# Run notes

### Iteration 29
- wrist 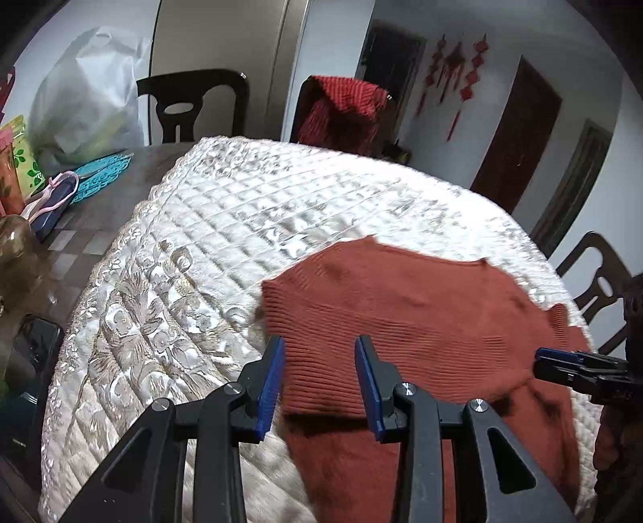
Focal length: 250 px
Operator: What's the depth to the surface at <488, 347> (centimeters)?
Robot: 20.1 centimeters
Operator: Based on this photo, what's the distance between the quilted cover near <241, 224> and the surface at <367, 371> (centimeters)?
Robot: 22.3 centimeters
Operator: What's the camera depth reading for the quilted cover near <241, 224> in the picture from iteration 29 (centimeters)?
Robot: 26.4 centimeters

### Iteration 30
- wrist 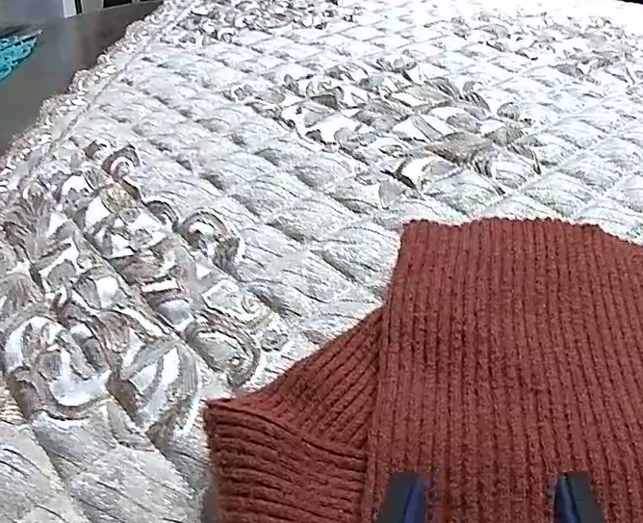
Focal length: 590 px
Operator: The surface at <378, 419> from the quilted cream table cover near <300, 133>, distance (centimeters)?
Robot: 20.0 centimeters
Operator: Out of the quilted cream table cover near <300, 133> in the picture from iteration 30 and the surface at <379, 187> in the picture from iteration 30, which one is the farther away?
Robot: The quilted cream table cover near <300, 133> in the picture from iteration 30
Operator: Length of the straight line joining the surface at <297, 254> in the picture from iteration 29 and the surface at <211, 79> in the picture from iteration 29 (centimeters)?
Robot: 60.9 centimeters
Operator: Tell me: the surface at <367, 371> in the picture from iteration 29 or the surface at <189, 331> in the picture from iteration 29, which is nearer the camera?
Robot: The surface at <367, 371> in the picture from iteration 29
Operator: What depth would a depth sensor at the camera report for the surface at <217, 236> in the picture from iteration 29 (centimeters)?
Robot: 24.3 centimeters
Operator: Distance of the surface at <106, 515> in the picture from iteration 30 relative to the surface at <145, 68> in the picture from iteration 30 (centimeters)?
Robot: 34.3 centimeters
